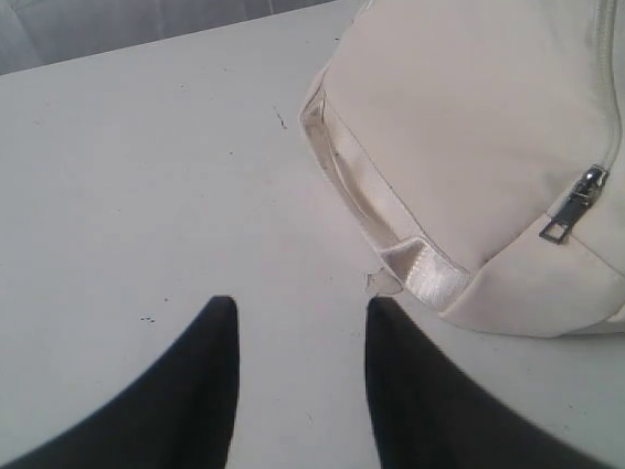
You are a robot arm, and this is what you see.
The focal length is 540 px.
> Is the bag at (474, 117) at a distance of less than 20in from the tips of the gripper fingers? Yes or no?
yes
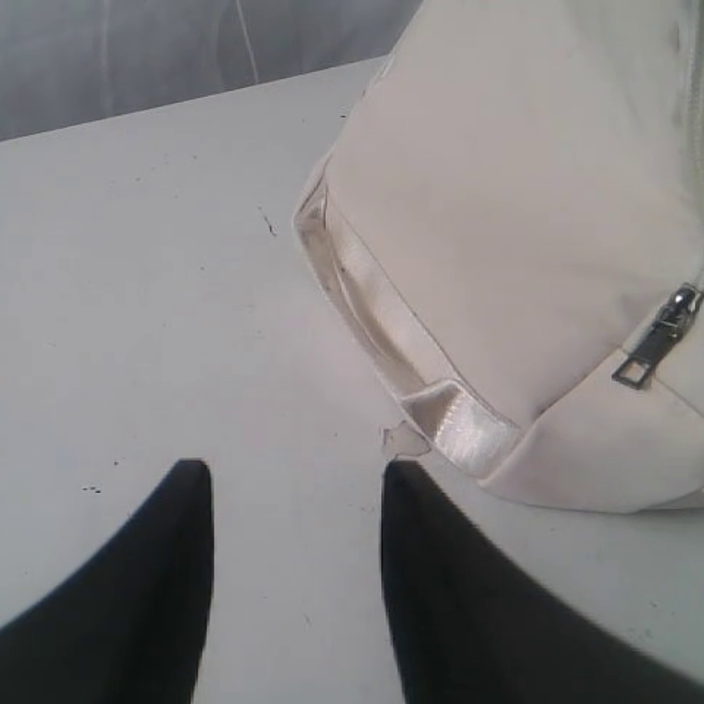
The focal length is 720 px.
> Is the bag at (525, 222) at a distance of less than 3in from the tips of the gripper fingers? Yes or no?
no
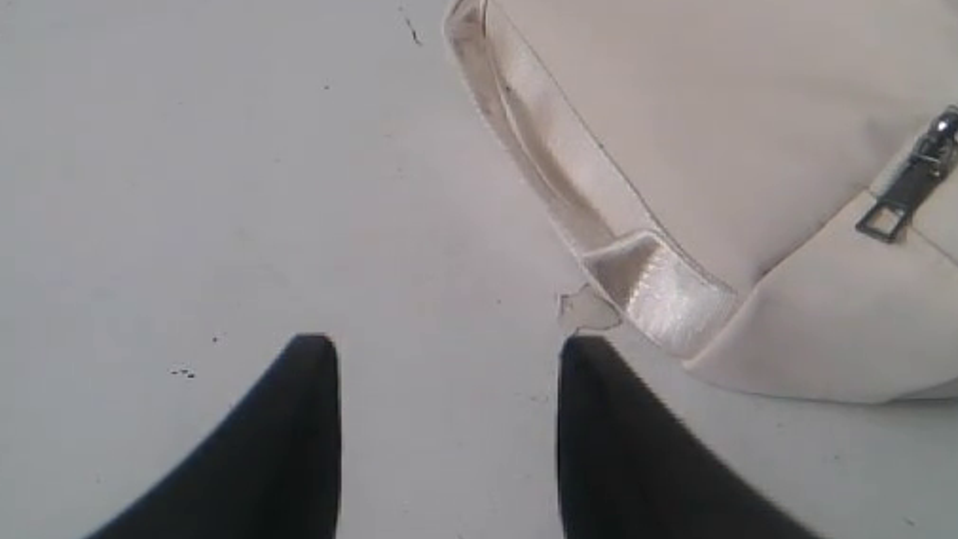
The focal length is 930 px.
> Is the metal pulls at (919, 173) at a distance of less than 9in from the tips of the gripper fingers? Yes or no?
yes
